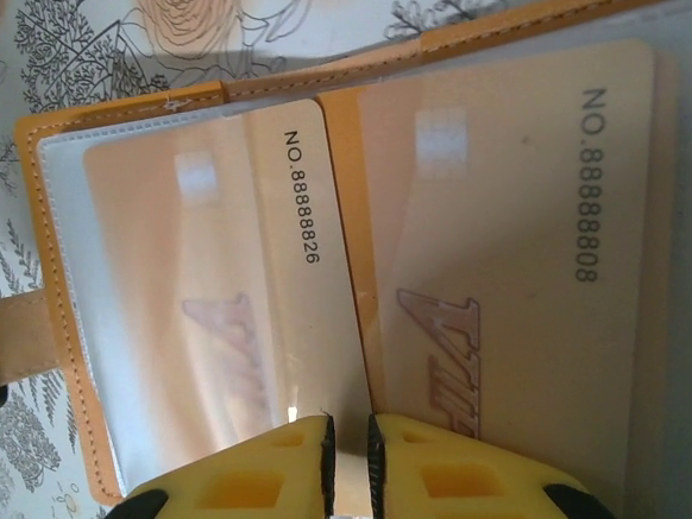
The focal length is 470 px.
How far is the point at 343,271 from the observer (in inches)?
3.37

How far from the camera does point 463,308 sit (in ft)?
0.24

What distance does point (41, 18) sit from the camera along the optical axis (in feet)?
0.48

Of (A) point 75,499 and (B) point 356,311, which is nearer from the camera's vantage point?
(B) point 356,311

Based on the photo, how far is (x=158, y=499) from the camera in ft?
0.20

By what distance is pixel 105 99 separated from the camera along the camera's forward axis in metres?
0.14

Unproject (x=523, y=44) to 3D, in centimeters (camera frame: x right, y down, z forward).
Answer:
(2.6, -3.1, 6.6)

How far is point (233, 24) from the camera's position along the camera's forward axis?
10.4cm

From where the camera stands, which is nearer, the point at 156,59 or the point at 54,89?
the point at 156,59

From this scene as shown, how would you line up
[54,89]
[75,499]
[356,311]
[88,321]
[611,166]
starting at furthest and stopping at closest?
[75,499] → [54,89] → [88,321] → [356,311] → [611,166]

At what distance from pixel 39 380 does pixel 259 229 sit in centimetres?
17.8

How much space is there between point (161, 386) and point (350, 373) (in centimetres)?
4.7

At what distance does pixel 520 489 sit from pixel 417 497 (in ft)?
0.05

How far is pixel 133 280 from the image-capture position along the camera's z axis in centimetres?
10.2

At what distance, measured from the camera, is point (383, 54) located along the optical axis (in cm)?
8.5

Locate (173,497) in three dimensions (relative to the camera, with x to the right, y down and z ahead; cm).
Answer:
(-2.3, 3.2, 6.2)

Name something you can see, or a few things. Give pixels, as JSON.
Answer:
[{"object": "clear sleeve", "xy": [357, 377]}]

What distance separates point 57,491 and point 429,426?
0.730ft
